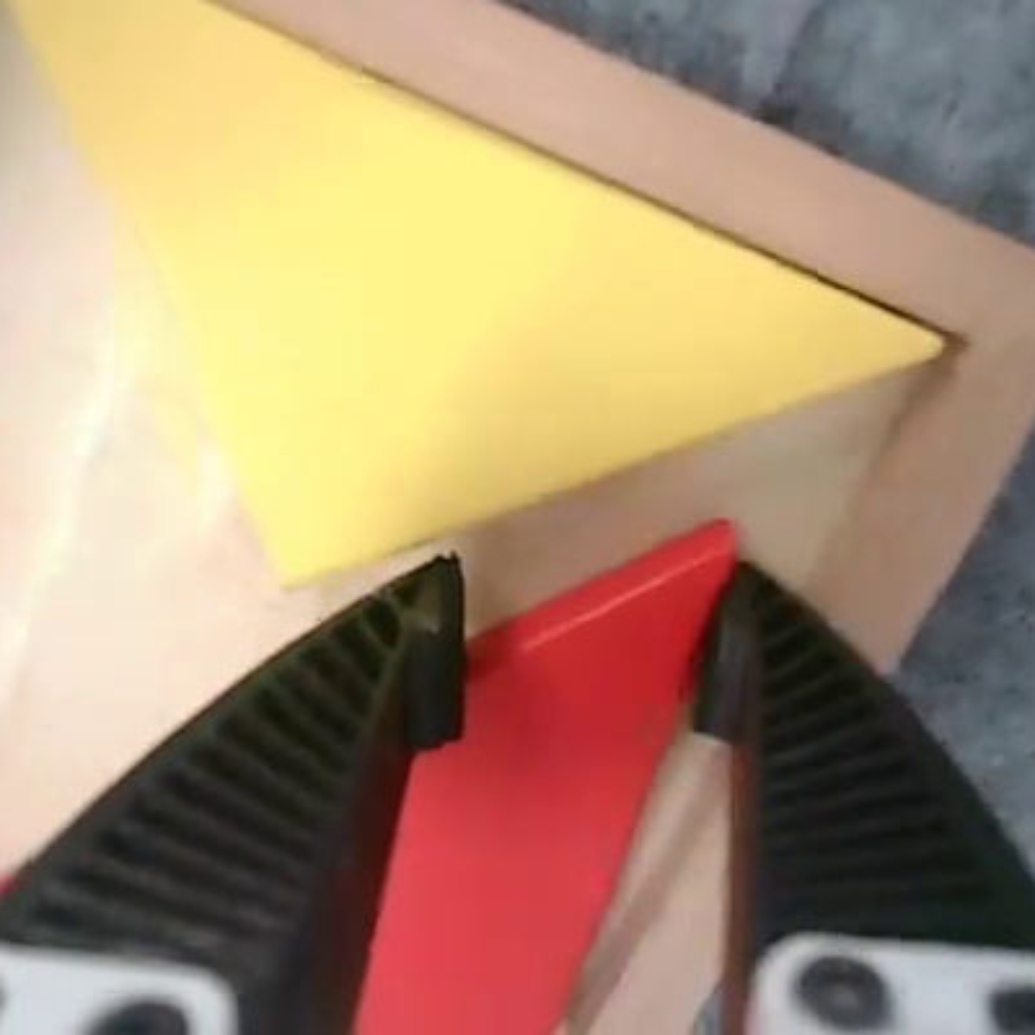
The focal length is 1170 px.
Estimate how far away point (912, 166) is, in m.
0.115
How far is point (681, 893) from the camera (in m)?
0.135
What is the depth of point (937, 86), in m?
0.113
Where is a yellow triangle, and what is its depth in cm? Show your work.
Pixel: (402, 311)
Opposite edges: (264, 547), (458, 120)
Apparent size = √((458 - 264)² + (547 - 120)²) = 469 px
Actual size ≈ 4.9 cm
Distance = focal length × actual size / apparent size = 1170 × 4.9 / 469 = 12.2 cm
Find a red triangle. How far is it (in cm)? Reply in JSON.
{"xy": [529, 831], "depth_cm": 12.8}
